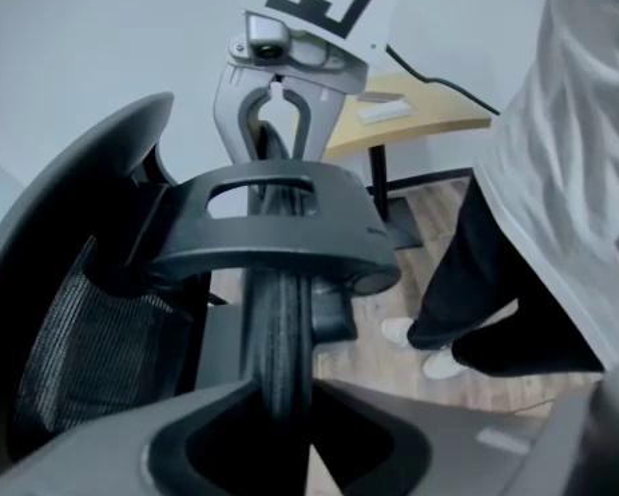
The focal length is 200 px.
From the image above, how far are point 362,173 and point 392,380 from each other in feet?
3.675

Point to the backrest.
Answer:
(95,350)

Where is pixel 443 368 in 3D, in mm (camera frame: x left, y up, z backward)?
(-549, -444, -656)

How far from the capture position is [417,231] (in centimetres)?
110.3

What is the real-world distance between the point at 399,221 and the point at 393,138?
69.4 cm

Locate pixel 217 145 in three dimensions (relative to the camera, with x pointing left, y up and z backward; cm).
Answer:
(47.4, 57.7, -98.8)

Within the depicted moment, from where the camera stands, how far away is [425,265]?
3.248ft

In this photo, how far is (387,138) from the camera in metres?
0.543

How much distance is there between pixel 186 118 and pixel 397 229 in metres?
1.243

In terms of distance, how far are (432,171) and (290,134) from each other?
3.215 ft

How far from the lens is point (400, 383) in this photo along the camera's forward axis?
0.702 m

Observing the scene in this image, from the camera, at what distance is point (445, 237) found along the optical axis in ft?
3.460

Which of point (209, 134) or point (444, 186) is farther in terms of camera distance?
point (444, 186)

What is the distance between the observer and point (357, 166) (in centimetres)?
120.4

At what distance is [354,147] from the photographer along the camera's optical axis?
1.839 ft

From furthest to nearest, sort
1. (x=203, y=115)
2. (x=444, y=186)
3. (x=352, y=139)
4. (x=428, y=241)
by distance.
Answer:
(x=444, y=186)
(x=428, y=241)
(x=203, y=115)
(x=352, y=139)

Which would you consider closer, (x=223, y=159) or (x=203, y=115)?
(x=203, y=115)

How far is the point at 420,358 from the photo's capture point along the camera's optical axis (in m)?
0.742
